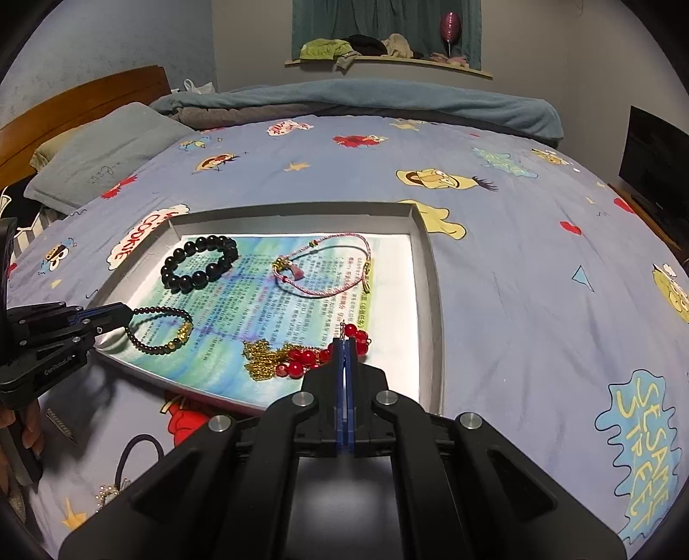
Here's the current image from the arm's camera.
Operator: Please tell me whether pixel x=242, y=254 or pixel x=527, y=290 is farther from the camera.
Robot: pixel x=242, y=254
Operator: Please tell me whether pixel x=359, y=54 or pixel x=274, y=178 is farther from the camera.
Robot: pixel x=359, y=54
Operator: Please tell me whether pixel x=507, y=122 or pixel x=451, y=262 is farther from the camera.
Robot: pixel x=507, y=122
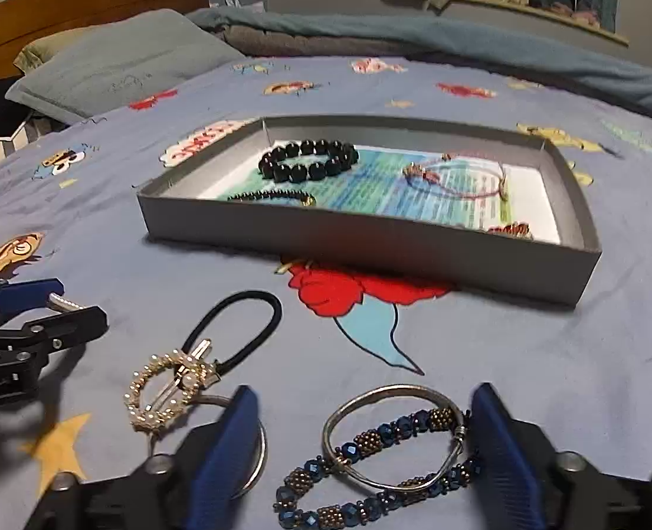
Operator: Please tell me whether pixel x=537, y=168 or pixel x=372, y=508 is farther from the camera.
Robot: pixel x=537, y=168
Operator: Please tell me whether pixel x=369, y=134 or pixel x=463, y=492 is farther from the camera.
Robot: pixel x=369, y=134
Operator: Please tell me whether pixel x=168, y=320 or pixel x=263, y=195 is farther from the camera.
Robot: pixel x=263, y=195
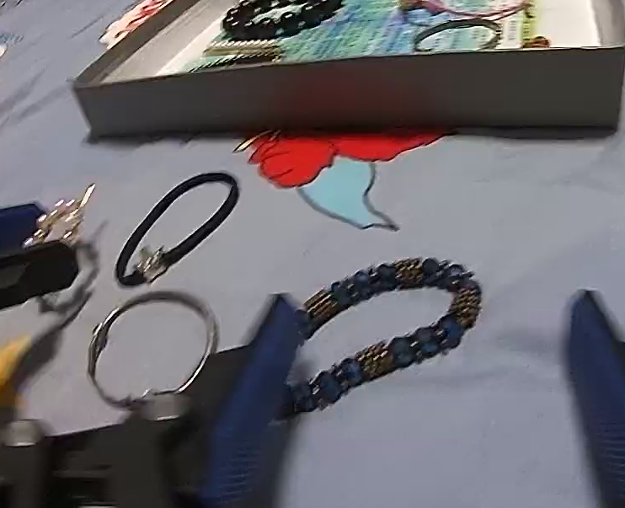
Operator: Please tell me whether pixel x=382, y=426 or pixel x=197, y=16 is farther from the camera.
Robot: pixel x=197, y=16
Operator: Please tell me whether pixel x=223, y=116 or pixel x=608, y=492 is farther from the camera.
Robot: pixel x=223, y=116
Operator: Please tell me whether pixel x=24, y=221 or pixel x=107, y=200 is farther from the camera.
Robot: pixel x=107, y=200
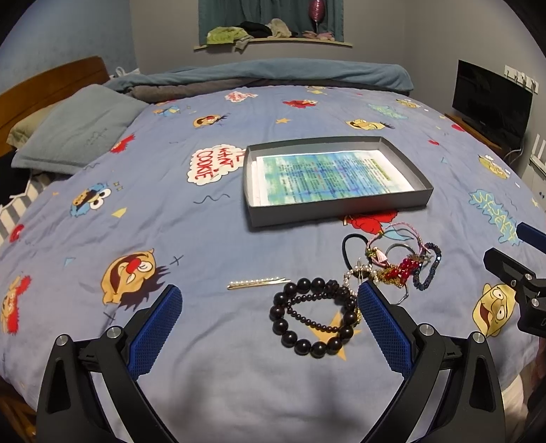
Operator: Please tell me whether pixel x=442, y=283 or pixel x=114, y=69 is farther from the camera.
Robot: pixel x=114, y=69
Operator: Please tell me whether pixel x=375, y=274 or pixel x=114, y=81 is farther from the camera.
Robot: pixel x=114, y=81
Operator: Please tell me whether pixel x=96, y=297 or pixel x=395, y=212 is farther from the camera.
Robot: pixel x=395, y=212
